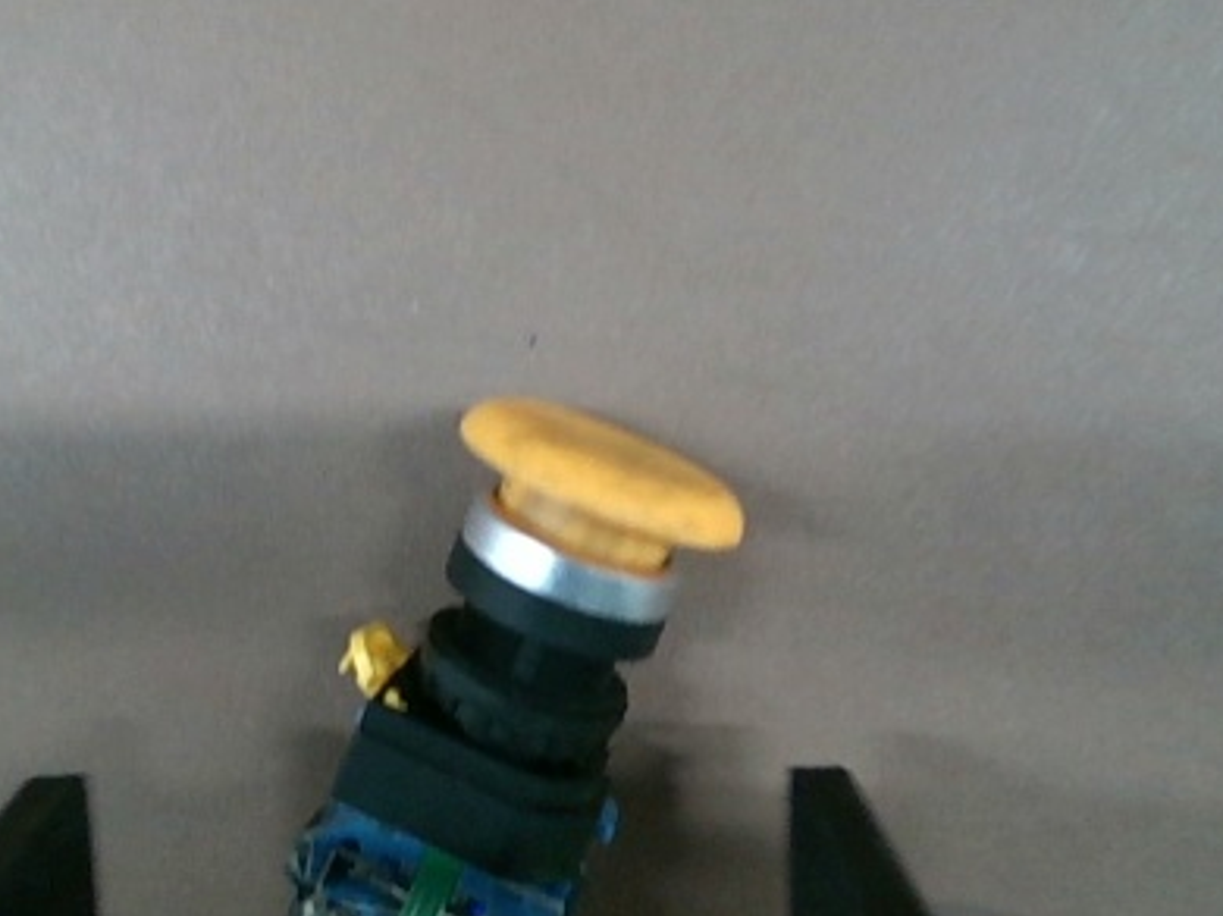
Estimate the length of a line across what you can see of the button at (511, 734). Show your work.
True size ≈ 4.0 cm
Opposite edges: (339, 662), (605, 774)
Size in the image = √((605 - 339)² + (774 - 662)²) = 289 px
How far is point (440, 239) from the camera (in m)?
0.18
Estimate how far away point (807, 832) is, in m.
0.14
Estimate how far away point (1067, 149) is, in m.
0.17
